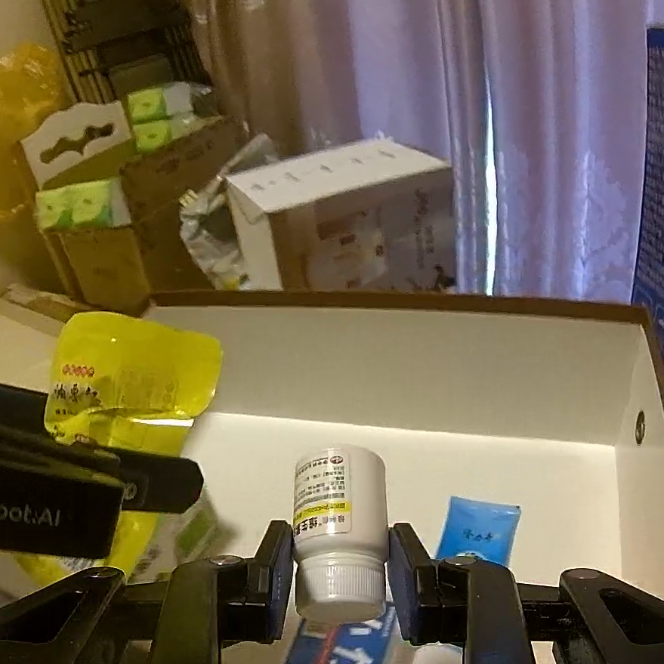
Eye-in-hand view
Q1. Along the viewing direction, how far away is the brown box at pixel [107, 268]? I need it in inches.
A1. About 44.5 in

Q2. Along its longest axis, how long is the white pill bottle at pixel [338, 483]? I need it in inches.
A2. About 1.7 in

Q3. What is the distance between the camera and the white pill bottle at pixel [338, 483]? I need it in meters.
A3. About 0.138 m

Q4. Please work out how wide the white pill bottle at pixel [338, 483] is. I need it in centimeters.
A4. About 2.3 cm

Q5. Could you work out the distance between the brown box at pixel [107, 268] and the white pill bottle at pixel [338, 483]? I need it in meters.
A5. About 1.154 m

